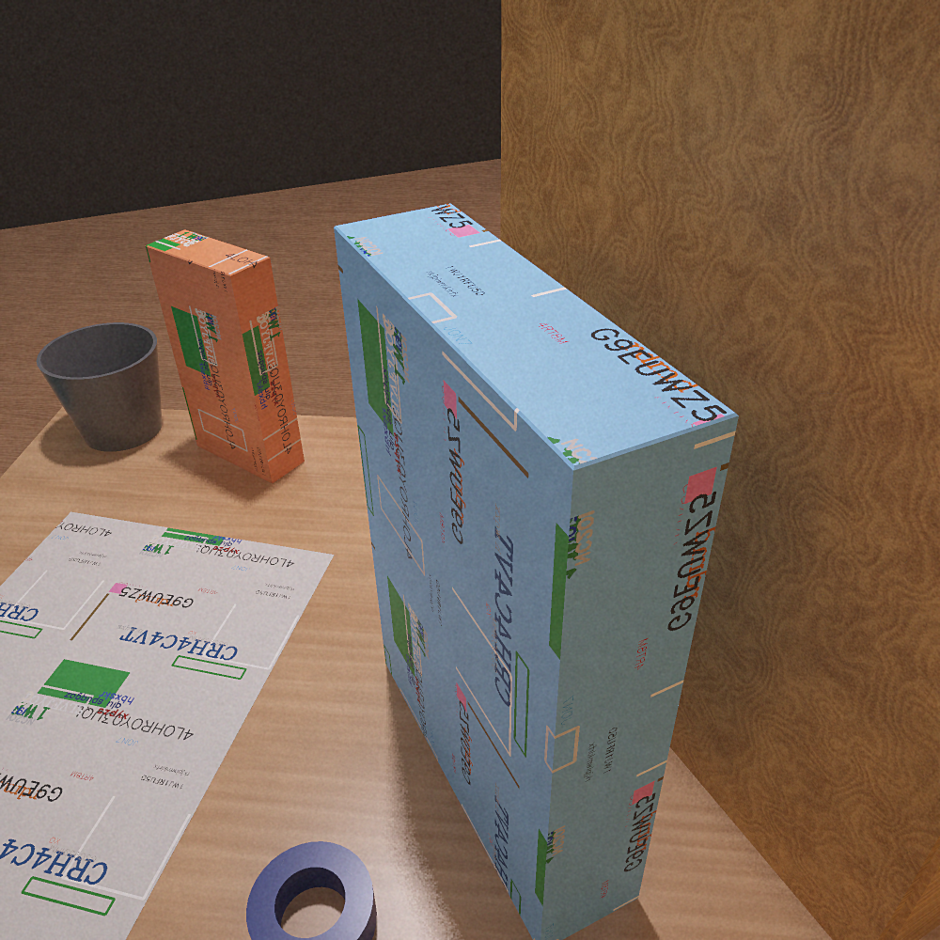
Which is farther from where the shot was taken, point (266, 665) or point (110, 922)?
point (266, 665)

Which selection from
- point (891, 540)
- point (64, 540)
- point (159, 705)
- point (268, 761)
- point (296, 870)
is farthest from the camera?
point (64, 540)

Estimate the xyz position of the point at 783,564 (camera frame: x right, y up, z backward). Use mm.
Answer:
(125, -38, -340)

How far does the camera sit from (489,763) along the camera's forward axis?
37.1 centimetres

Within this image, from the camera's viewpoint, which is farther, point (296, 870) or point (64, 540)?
point (64, 540)

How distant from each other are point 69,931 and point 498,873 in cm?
20.2

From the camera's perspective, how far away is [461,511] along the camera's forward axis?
0.309m

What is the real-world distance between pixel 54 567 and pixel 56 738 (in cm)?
15.0

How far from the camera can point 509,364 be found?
0.853ft

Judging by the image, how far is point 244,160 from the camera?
3.009 metres

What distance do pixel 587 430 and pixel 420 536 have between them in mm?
150

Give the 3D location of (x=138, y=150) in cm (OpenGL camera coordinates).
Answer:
(-111.3, 107.2, -286.9)

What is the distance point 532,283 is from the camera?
30.5 cm

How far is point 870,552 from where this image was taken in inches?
11.69

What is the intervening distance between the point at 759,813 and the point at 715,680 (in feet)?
0.222

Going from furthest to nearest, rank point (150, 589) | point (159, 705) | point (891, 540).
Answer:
point (150, 589) → point (159, 705) → point (891, 540)

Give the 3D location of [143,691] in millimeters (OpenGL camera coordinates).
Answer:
(-193, -131, -506)

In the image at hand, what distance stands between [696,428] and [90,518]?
0.529m

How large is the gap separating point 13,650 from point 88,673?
5.7 centimetres

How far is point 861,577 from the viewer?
30.4 cm

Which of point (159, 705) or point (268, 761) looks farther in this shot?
point (159, 705)

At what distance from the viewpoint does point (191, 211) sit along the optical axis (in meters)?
2.952

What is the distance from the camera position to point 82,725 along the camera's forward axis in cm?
48.7
